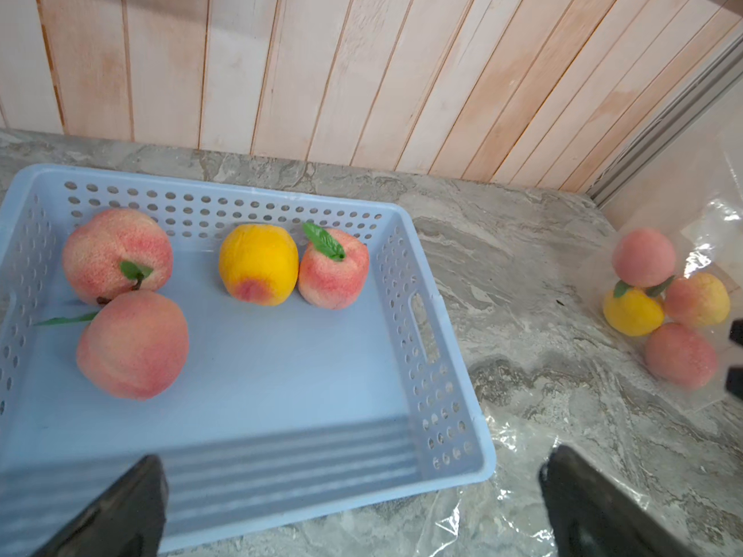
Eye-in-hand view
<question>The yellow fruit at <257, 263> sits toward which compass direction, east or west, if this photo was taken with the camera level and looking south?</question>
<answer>east</answer>
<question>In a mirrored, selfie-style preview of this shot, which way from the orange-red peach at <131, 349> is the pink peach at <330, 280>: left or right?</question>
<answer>left</answer>
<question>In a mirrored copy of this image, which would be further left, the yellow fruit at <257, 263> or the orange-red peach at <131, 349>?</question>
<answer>the yellow fruit</answer>
